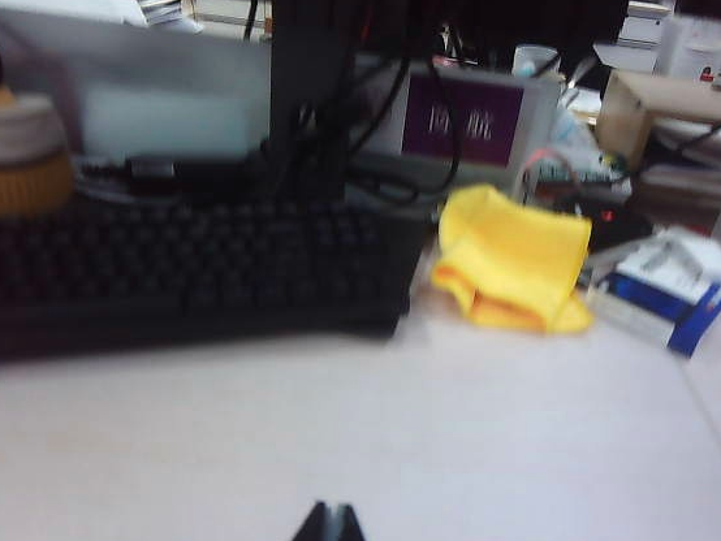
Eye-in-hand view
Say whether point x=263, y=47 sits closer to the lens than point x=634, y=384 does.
no
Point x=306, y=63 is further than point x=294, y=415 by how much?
133 millimeters
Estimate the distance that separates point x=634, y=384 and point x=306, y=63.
375 millimeters
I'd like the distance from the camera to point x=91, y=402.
382 millimeters
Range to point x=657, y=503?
344 millimeters
